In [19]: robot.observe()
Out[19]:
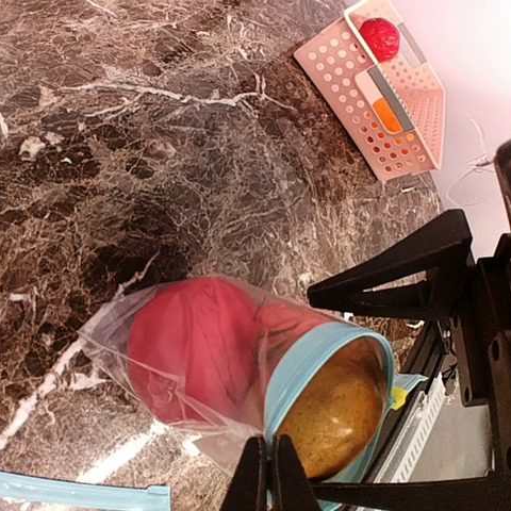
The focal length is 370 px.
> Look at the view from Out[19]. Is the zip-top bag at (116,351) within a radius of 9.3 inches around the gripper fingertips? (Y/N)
Y.
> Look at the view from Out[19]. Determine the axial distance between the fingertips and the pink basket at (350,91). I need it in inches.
13.5 inches more.
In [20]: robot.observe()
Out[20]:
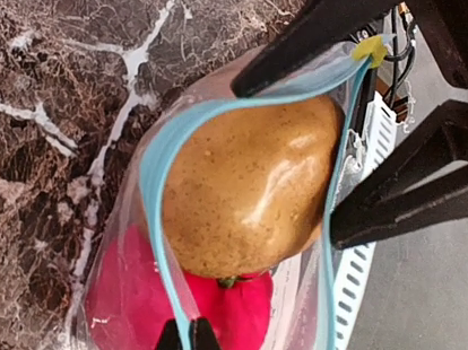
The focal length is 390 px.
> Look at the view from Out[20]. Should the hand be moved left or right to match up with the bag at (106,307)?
Should be left.
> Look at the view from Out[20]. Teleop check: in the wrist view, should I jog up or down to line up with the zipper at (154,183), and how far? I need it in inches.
Looks like 1.1 inches up.
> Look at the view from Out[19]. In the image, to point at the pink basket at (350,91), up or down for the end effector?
Up in the wrist-cam view.
